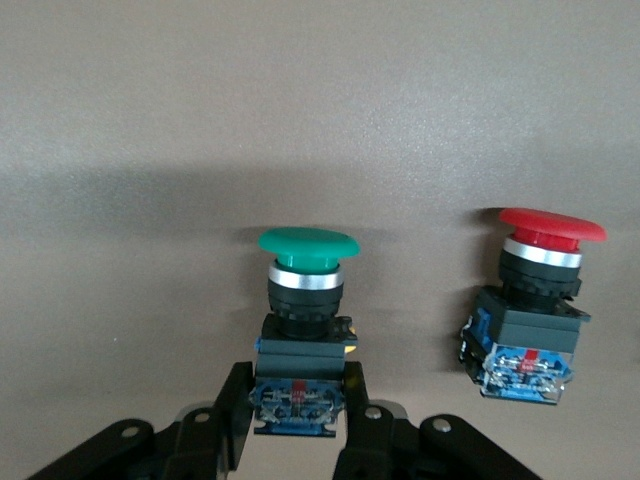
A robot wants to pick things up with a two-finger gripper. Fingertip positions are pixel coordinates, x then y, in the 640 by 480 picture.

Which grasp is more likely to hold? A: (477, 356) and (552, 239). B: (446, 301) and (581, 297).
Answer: B

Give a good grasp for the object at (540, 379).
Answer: [[452, 287], [581, 309]]

